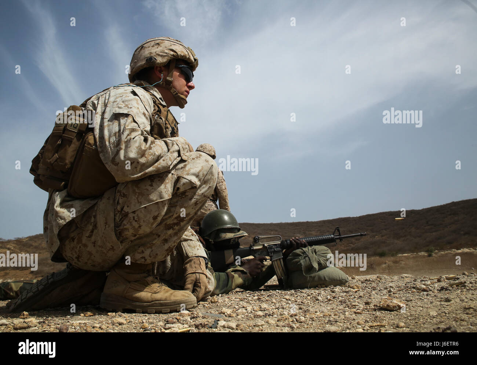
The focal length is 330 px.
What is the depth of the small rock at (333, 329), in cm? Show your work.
Edge pixels: (324, 329), (339, 329)
Physical size ≈ 8.5 cm
Apparent size = 339 - 324 = 15 px
Depth = focal length * physical size / apparent size = 330 * 8.5 / 15 = 187.0 cm
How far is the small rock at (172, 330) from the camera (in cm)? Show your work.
Edge pixels: (165, 330), (179, 330)
Physical size ≈ 8.4 cm
Apparent size = 179 - 165 = 14 px
Depth = focal length * physical size / apparent size = 330 * 8.4 / 14 = 198.0 cm
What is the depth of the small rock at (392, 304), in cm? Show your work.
Edge pixels: (379, 302), (405, 308)
Physical size ≈ 18.2 cm
Apparent size = sqrt((405 - 379)^2 + (308 - 302)^2) = 27 px
Depth = focal length * physical size / apparent size = 330 * 18.2 / 27 = 222.4 cm
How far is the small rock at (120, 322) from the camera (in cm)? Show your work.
Edge pixels: (111, 322), (127, 322)
Physical size ≈ 10.3 cm
Apparent size = 127 - 111 = 16 px
Depth = focal length * physical size / apparent size = 330 * 10.3 / 16 = 212.4 cm
